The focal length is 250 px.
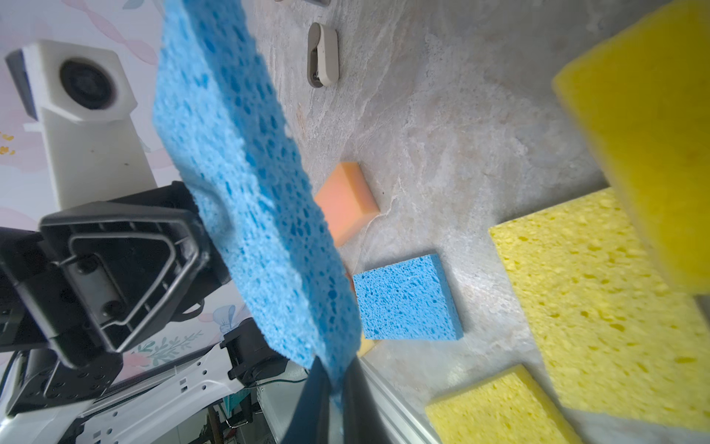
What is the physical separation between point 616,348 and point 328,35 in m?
0.369

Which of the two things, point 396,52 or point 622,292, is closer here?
point 622,292

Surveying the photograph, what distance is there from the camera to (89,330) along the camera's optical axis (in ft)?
0.406

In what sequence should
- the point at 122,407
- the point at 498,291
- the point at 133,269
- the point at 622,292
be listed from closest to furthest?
the point at 133,269, the point at 622,292, the point at 498,291, the point at 122,407

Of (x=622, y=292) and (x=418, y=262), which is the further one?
(x=418, y=262)

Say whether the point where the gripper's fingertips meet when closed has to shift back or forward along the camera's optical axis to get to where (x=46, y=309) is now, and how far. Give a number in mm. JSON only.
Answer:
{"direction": "forward", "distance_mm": 20}

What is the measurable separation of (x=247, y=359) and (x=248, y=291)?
0.326 m

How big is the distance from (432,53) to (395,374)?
0.337 m

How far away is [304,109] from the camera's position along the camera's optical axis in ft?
1.323

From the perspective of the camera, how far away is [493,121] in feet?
0.629

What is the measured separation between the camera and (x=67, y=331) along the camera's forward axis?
0.118m

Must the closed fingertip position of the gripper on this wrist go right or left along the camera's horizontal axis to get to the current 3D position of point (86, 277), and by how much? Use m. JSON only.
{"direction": "left", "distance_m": 0.111}

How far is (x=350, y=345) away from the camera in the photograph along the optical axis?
78 mm

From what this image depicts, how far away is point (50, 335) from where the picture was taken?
0.375ft

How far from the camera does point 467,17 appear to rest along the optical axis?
0.643 feet

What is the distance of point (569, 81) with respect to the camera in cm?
13.4

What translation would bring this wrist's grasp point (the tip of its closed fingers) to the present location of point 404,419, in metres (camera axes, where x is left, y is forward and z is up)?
(-0.088, 0.219, -0.183)

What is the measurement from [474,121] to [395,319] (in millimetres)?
198

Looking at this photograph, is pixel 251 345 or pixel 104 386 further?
pixel 251 345

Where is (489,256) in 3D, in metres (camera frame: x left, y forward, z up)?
(-0.128, 0.207, -0.027)

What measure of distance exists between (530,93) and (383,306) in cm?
22.4

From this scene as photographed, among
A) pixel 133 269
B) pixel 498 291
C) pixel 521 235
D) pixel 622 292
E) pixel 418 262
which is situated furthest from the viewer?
pixel 418 262

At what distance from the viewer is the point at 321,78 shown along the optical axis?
31.9 cm

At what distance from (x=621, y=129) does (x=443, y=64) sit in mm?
135

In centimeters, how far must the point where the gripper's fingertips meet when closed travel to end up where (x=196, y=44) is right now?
10.2

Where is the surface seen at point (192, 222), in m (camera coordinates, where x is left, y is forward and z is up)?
(0.051, 0.089, 0.000)

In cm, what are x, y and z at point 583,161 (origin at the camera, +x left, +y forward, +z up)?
(-15.5, 15.5, 3.6)
